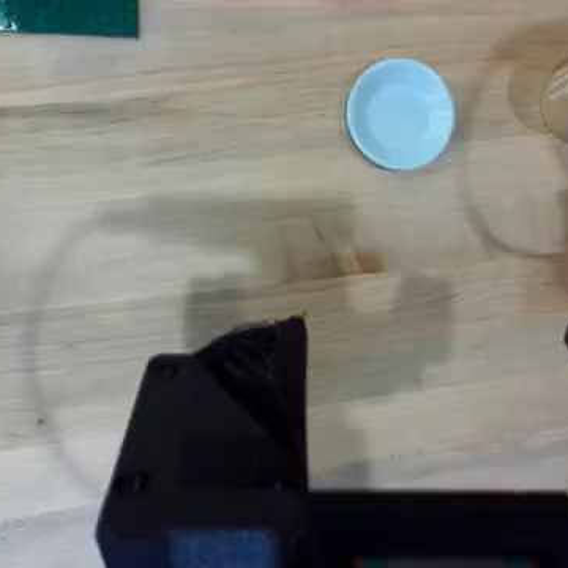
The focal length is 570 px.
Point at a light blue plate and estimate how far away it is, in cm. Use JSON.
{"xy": [401, 115], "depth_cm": 41.9}
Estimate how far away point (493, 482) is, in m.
0.444
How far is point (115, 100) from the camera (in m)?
0.394
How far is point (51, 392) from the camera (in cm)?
39.4
